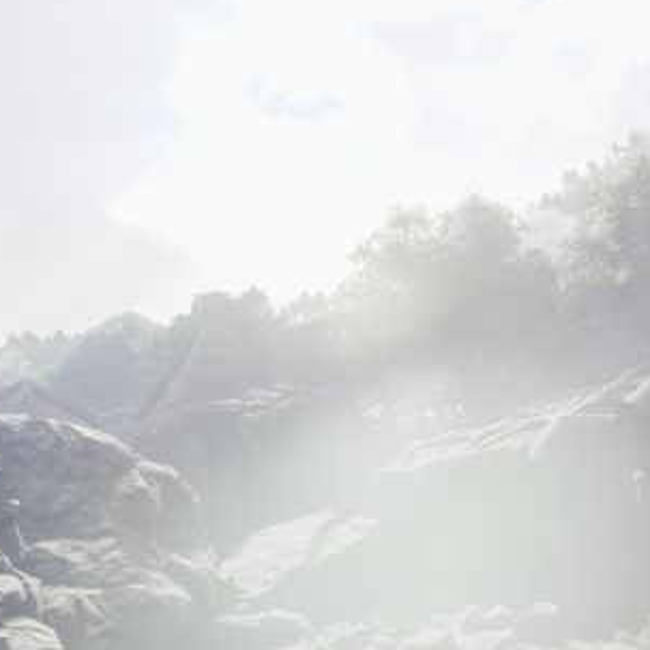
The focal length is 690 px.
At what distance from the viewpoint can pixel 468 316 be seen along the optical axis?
30835 mm

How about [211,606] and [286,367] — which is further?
[286,367]

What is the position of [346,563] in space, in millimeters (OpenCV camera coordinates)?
(576, 5925, 16598)

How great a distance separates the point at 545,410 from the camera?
62.8 feet

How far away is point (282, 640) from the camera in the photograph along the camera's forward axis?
345 inches

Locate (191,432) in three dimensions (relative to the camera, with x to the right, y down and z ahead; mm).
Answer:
(-4377, 3703, 23339)

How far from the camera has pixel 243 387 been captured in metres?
28.7

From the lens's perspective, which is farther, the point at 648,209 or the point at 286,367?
the point at 286,367

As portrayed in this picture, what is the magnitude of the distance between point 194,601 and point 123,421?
1659 inches

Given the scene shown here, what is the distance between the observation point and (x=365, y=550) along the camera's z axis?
16915mm

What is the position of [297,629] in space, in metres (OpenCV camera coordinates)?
(-0.34, 4.06, 8.91)

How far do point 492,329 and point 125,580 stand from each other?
25.5 meters

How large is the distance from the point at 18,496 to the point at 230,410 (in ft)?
50.6

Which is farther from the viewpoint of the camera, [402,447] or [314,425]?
[402,447]

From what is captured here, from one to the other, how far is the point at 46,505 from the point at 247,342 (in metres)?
36.3

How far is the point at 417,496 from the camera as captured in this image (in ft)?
56.4

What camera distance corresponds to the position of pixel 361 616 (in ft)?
51.1

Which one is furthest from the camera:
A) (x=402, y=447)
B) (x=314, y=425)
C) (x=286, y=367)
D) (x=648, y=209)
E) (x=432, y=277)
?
(x=286, y=367)

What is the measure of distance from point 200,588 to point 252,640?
3.01ft

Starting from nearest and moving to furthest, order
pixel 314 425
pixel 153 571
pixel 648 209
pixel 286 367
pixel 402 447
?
pixel 153 571 < pixel 648 209 < pixel 314 425 < pixel 402 447 < pixel 286 367

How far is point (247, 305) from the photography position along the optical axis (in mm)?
44604

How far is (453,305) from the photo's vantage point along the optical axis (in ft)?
106

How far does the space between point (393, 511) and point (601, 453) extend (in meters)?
5.49
